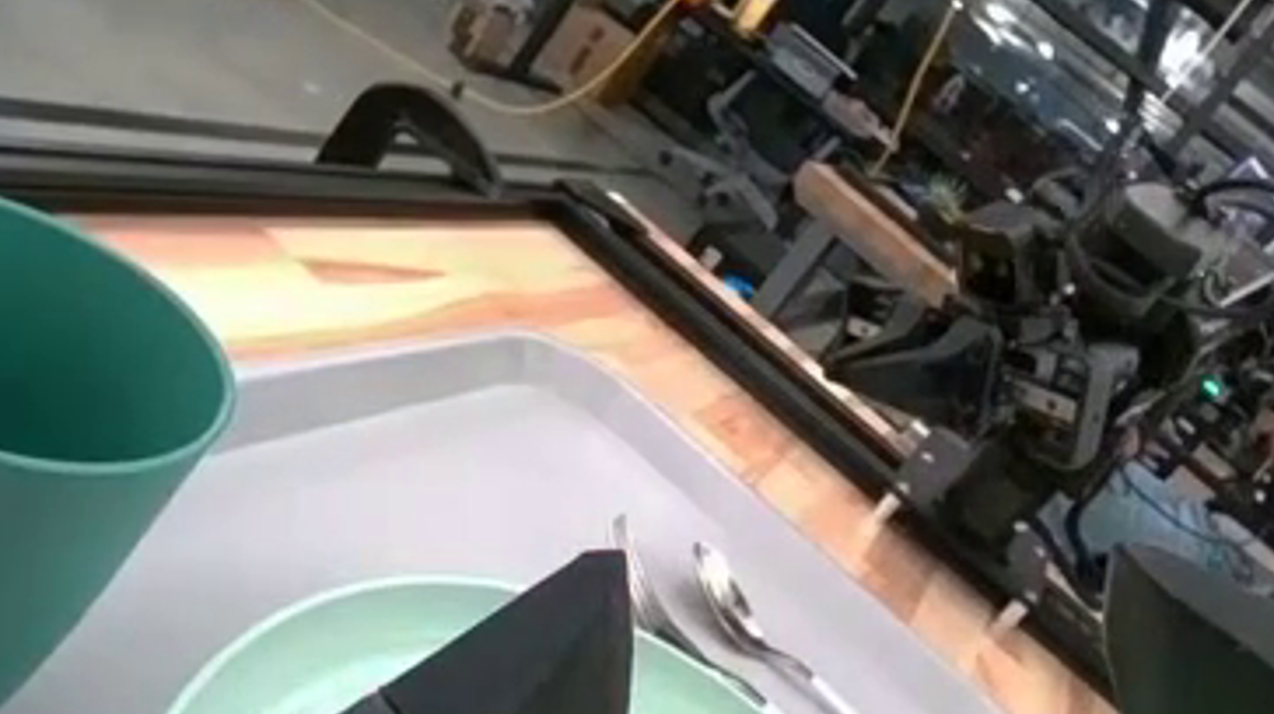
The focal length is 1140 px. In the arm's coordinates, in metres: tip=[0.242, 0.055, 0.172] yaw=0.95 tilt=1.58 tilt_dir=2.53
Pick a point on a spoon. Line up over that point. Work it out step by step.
Spoon: pixel (733, 610)
Going straight down, the gripper lands: below the image
Offset right in the image ≈ 0.097 m
Offset up in the image ≈ 0.336 m
Image right, in the arm's axes = (cos(yaw), sin(yaw)) = (cos(0.95), sin(0.95)) = (0.582, 0.813)
Image up, in the arm's axes = (-sin(yaw), cos(yaw)) = (-0.813, 0.582)
Move = offset right · image right + offset up · image up = 0.097 · (0.582, 0.813) + 0.336 · (-0.813, 0.582) = (-0.217, 0.274) m
Target = tip + move = (0.242, 0.055) + (-0.217, 0.274) = (0.025, 0.329) m
Distance to move = √((-0.217)² + 0.274²) = 0.350 m
Already lined up (within 0.02 m)? 0.350 ≥ 0.02, so no
